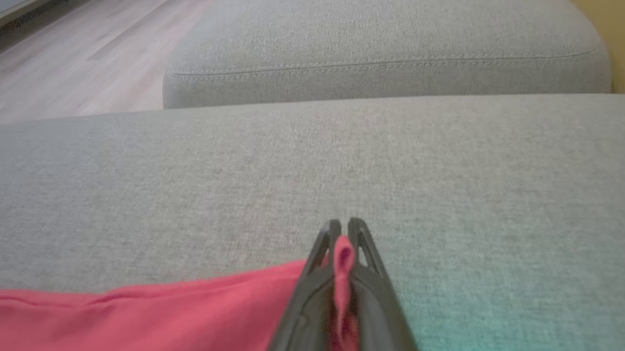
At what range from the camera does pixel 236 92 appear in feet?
1.20

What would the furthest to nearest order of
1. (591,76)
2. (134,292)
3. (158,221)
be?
1. (591,76)
2. (158,221)
3. (134,292)

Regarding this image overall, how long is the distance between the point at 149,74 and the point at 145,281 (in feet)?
4.32

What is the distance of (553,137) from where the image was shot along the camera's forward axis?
6.05 inches

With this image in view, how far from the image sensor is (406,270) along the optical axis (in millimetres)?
103

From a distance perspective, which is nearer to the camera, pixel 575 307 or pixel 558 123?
pixel 575 307

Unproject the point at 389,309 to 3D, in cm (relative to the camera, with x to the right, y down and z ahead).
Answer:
(1.7, 3.0, 6.4)

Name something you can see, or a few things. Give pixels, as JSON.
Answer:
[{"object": "red hem", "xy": [343, 260]}]

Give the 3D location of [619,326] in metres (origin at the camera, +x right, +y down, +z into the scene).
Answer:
(0.094, 0.046, 0.078)

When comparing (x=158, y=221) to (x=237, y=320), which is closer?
(x=237, y=320)

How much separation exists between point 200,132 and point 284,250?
12.0cm

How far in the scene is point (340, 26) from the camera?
1.179 feet

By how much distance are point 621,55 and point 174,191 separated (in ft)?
1.57

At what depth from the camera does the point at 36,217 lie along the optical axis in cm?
15.8

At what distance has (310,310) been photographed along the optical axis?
0.07 meters

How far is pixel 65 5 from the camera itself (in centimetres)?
238.7

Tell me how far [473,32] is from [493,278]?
0.31m

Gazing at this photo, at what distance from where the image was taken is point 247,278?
0.347 feet
